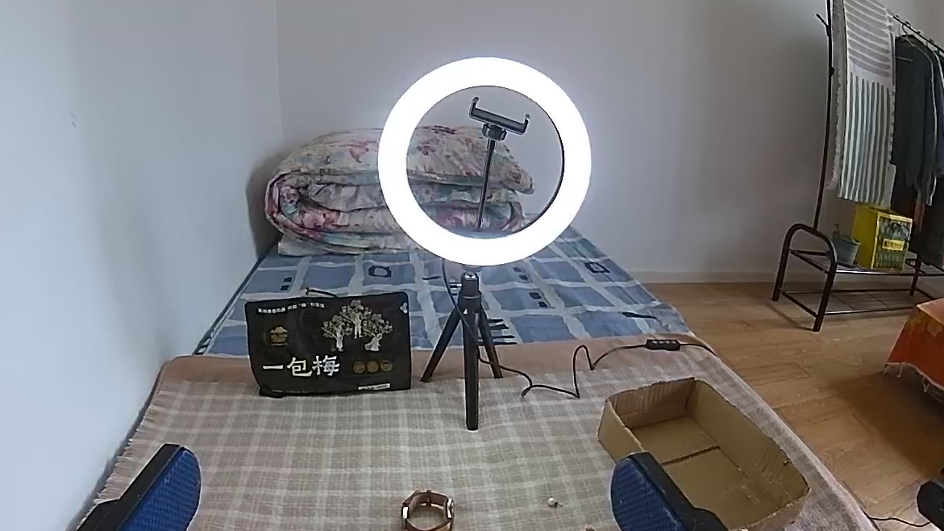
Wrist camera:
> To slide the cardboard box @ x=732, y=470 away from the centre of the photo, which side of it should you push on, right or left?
left
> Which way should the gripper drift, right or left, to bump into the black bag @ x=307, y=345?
left
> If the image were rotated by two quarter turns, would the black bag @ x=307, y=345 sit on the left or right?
right
